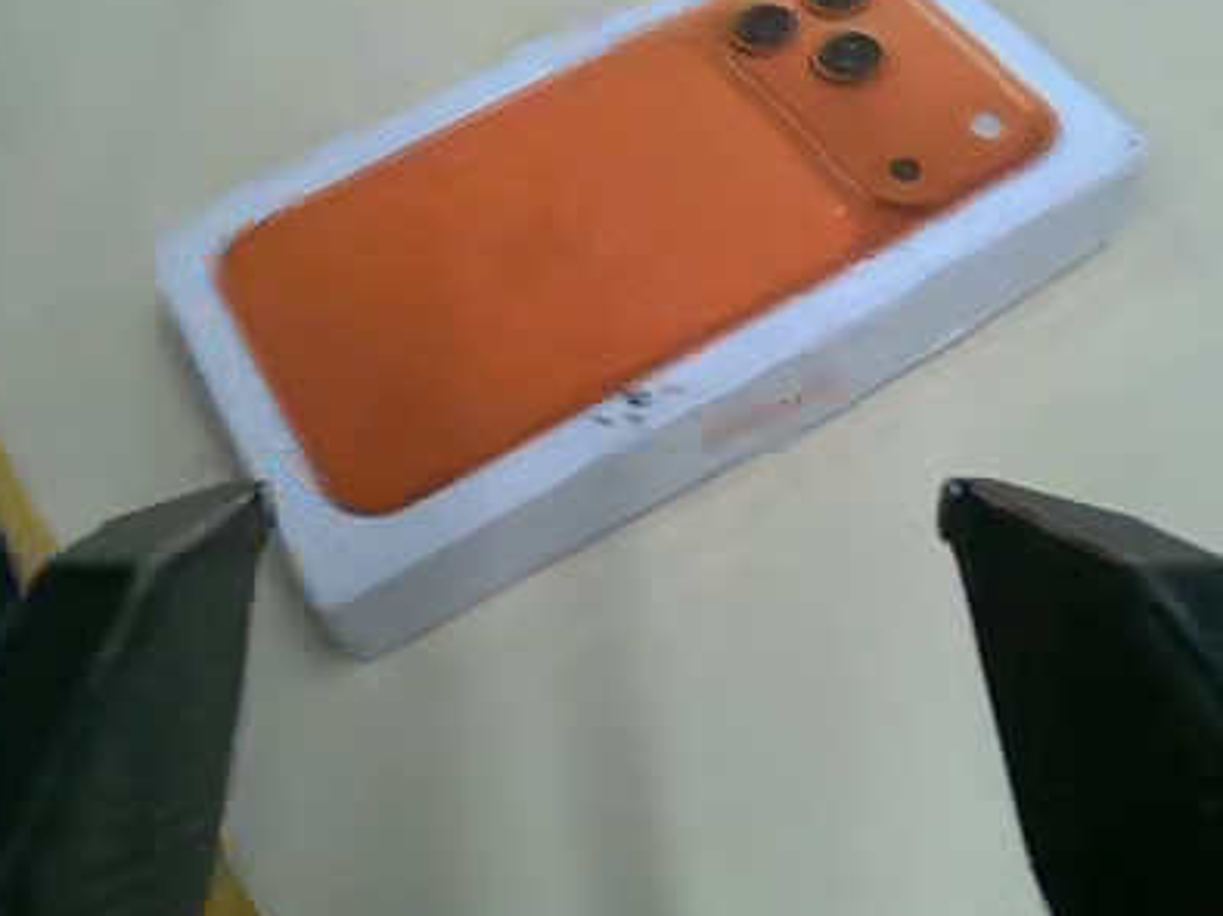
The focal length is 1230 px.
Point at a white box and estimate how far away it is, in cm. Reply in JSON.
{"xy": [389, 575], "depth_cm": 18.9}
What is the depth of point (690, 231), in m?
0.217
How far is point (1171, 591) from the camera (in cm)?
7.2
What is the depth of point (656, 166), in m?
0.225
